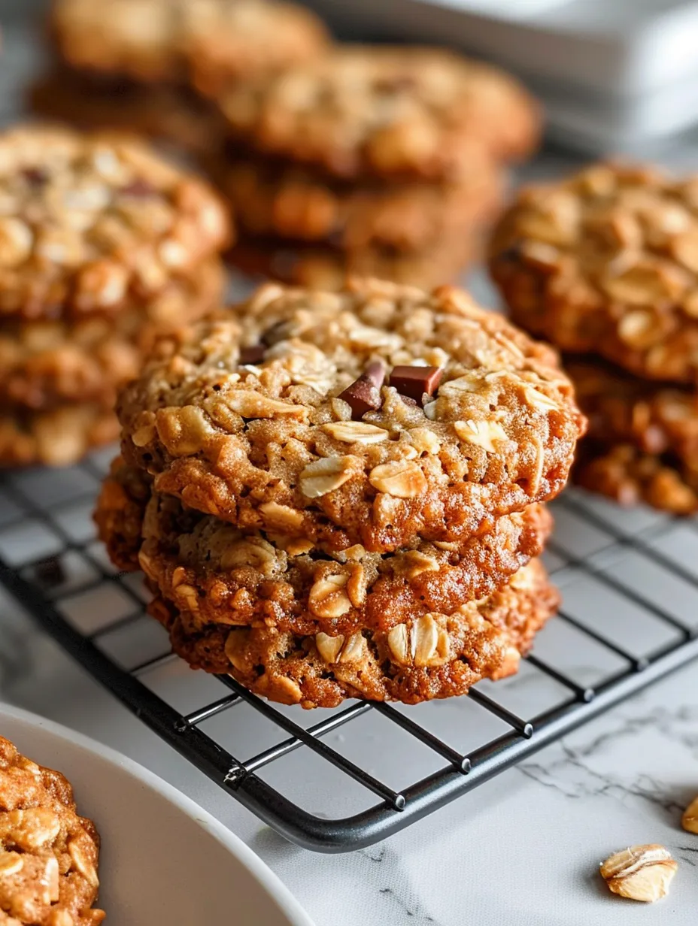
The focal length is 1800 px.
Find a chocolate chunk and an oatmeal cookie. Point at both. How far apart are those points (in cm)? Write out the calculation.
Chocolate chunk: at (365, 390), depth: about 29.2 cm
Oatmeal cookie: at (352, 417), depth: about 29.0 cm
Offset in the image plane: about 0.5 cm
Depth offset = 29.2 - 29.0 = 0.2 cm
Total distance = sqrt(offset in the image plane^2 + depth offset^2) = sqrt(0.5^2 + 0.2^2) = 0.5 cm
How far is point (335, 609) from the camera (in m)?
0.277
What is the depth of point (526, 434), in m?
0.287
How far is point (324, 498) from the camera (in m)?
0.275
